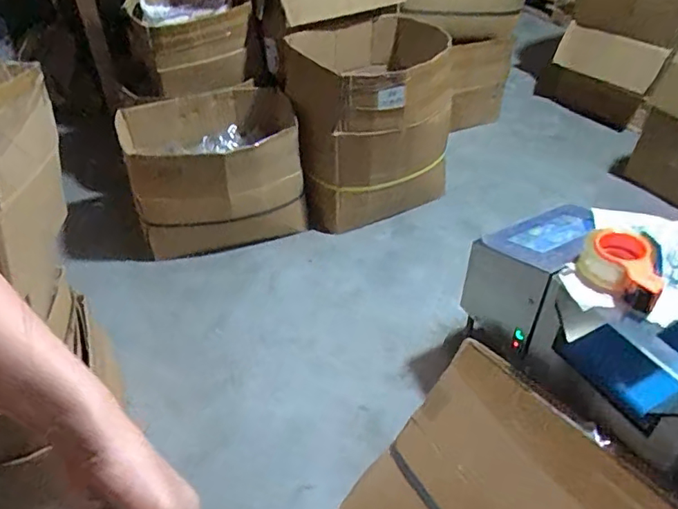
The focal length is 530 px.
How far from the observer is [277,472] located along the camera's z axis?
0.986 meters

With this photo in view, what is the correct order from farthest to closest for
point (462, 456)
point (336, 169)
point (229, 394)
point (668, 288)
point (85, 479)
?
point (336, 169) > point (229, 394) > point (668, 288) > point (462, 456) > point (85, 479)

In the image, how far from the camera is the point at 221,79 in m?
1.474

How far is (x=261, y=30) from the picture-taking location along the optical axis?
1462 mm

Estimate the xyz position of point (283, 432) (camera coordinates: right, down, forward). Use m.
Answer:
(-0.111, 0.359, 1.066)

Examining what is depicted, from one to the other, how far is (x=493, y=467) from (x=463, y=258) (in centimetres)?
79.1

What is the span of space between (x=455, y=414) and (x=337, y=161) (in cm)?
83.5

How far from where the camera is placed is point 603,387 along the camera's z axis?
33.02 inches

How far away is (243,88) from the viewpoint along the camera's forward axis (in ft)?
4.850

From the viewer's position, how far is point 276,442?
1.044 meters

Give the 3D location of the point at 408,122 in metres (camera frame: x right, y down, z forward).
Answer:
(0.167, -0.318, 1.277)

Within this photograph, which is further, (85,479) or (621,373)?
(621,373)

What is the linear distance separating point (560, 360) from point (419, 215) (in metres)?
0.660

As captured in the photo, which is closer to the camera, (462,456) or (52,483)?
(462,456)

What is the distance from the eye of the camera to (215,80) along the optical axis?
1469mm

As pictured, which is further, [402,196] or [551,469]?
[402,196]

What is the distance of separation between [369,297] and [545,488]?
78.2 centimetres

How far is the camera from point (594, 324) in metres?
0.831

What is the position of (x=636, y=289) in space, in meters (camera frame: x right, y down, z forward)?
(0.437, 0.051, 0.779)

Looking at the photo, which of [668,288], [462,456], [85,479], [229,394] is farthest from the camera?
[229,394]

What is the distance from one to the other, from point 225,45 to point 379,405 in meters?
1.002

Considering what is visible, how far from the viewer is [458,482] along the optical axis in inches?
25.71

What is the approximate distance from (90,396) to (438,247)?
1.137 meters
